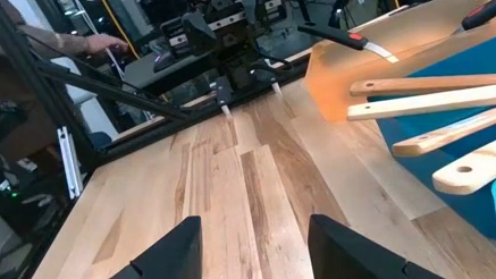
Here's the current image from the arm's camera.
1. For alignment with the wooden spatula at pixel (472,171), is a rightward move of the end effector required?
yes
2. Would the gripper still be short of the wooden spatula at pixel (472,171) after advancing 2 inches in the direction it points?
yes
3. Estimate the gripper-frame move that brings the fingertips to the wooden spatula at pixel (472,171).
right 5.0 inches, down 0.8 inches, forward 3.9 inches
